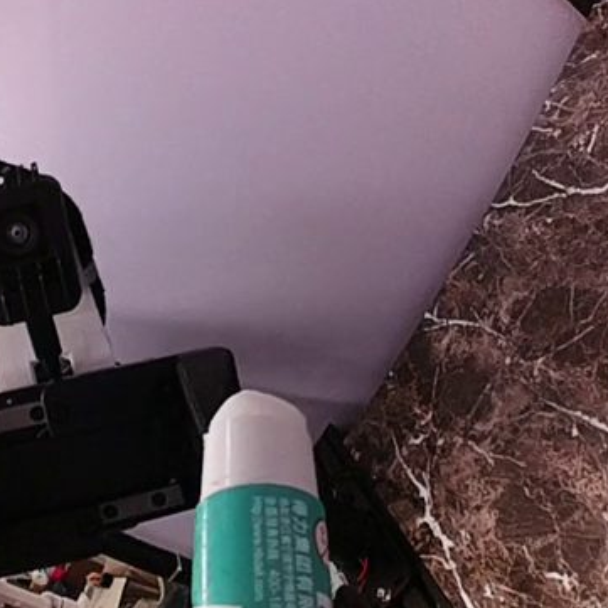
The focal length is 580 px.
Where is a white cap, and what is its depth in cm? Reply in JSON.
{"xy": [260, 443], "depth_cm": 9.9}
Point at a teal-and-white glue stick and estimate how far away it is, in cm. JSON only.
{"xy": [263, 590], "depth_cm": 7.7}
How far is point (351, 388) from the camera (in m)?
0.750
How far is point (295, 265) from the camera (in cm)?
69.5
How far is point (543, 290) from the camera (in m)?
0.514
